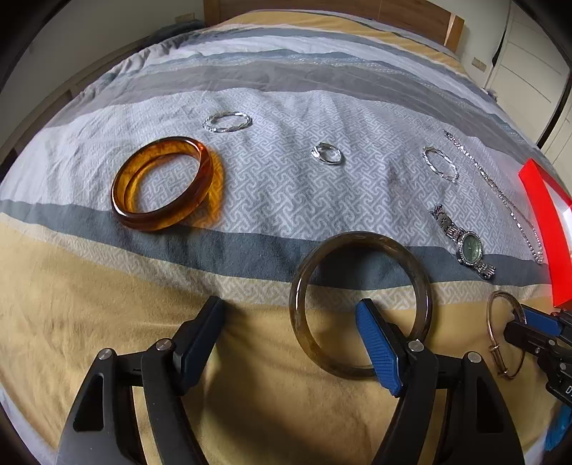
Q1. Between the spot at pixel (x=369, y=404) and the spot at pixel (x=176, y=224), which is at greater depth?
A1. spot at pixel (x=176, y=224)

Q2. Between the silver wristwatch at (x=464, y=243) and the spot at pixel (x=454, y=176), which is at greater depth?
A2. spot at pixel (x=454, y=176)

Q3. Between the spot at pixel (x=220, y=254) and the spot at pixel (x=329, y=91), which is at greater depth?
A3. spot at pixel (x=329, y=91)

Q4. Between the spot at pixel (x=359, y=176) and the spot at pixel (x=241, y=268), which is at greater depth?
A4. spot at pixel (x=359, y=176)

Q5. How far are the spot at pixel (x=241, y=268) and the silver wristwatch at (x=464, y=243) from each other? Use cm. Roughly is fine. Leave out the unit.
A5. 14

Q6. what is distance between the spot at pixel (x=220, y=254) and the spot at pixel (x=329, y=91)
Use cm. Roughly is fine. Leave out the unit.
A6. 21

